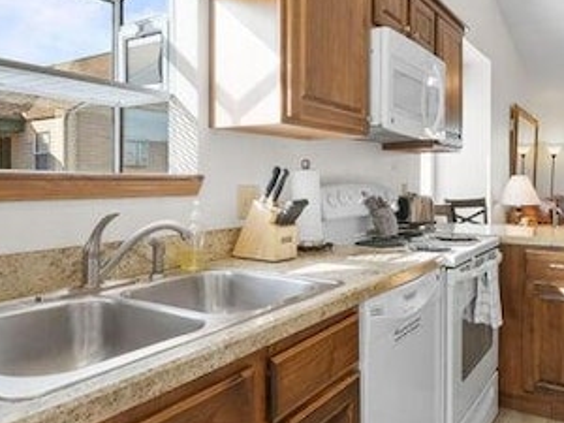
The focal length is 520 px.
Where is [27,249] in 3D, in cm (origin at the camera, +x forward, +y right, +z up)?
(128, -59, -8)

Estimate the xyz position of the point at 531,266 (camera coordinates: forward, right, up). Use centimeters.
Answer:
(239, 120, -26)

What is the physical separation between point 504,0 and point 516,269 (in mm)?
3728

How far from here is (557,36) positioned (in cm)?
548

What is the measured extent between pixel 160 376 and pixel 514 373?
2211 mm

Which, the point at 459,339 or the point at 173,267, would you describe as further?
the point at 459,339

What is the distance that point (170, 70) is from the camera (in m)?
1.71

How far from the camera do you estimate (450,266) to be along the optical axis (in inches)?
71.5

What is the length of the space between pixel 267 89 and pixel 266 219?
42cm

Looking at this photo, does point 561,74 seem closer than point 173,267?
No

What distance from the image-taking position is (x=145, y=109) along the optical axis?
2.17m

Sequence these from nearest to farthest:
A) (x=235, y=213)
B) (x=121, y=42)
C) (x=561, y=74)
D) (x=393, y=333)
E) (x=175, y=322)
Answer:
(x=175, y=322) → (x=393, y=333) → (x=235, y=213) → (x=121, y=42) → (x=561, y=74)

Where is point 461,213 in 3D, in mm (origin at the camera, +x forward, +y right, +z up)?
(4239, 1526, -8)

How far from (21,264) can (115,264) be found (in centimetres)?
20

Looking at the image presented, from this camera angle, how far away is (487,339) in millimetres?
2258

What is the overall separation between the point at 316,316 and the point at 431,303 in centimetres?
74

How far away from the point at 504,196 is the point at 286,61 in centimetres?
369

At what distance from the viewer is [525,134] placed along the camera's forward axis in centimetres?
634

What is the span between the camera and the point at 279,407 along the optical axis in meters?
1.06

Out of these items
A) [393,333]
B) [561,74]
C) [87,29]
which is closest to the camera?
[393,333]

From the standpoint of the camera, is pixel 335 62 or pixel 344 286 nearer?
pixel 344 286

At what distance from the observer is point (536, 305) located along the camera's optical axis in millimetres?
2390

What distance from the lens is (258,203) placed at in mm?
1747
